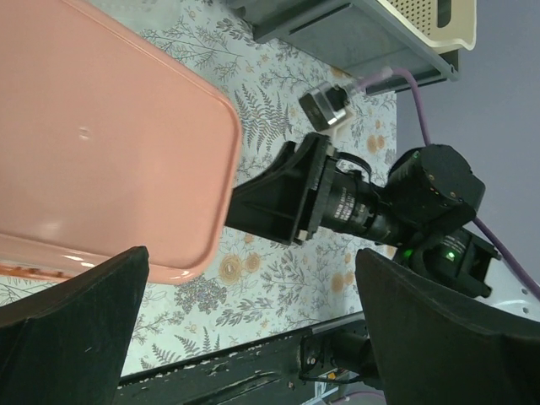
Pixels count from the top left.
To center the gripper on the floral cloth at pixel <272, 288>, go left or right?
To center on the floral cloth at pixel <272, 288>, the arm must translate right.
please estimate depth for the floral cloth at pixel <272, 288>
The distance from the camera to the floral cloth at pixel <272, 288> comes out to 561 millimeters.
